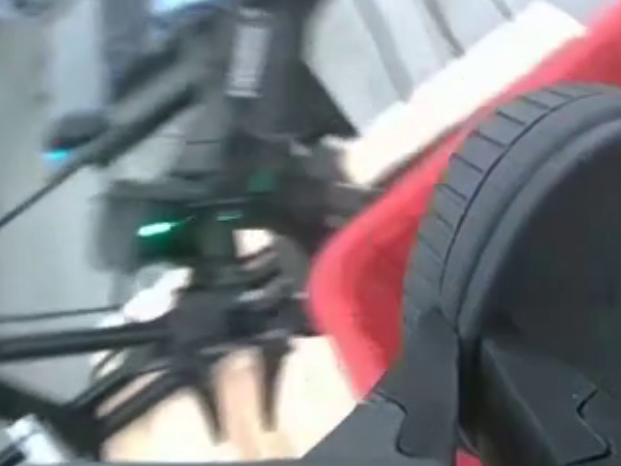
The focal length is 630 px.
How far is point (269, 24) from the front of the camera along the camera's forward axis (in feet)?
2.070

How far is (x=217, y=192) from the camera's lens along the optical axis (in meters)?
0.557

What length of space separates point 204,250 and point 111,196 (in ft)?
0.288

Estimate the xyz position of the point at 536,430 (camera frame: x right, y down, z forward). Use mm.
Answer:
(24, 21, 64)

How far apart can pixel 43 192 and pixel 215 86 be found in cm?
237.5

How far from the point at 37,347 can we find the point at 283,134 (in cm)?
31.3

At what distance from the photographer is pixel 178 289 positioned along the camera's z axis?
56.0 cm

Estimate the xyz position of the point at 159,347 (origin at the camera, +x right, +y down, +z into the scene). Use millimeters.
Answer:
(-130, 100, 577)

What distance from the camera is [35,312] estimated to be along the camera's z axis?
7.600ft

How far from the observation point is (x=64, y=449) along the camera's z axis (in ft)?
2.380

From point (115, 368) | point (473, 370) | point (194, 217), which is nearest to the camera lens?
point (473, 370)

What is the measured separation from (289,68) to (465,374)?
1.916ft

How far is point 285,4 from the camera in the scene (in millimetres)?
648

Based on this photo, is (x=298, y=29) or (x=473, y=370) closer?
(x=473, y=370)

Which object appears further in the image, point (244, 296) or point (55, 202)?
point (55, 202)

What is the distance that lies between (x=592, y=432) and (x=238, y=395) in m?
0.537

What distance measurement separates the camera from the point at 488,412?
0.278 ft

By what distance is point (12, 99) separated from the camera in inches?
135.10

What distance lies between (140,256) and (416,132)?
35.7cm

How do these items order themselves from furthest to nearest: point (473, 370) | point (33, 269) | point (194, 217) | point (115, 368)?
point (33, 269) > point (115, 368) > point (194, 217) > point (473, 370)

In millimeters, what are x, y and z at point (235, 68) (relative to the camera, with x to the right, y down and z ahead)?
(-69, -156, 612)

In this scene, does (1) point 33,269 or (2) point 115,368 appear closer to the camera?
(2) point 115,368

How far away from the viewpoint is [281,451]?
0.603m
